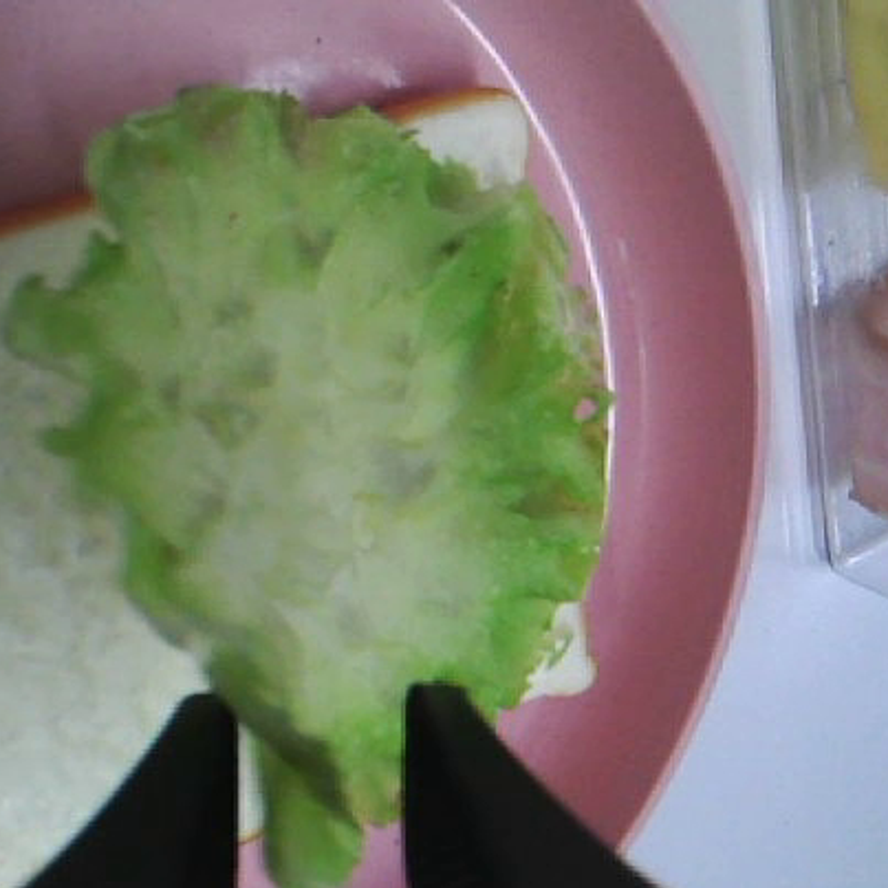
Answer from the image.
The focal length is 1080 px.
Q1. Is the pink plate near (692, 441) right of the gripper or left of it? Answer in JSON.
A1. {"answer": "right"}

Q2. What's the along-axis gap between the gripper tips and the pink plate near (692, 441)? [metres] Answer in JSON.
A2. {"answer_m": 0.091}

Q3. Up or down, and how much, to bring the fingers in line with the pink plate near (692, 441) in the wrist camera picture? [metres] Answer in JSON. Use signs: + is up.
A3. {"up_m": 0.007}

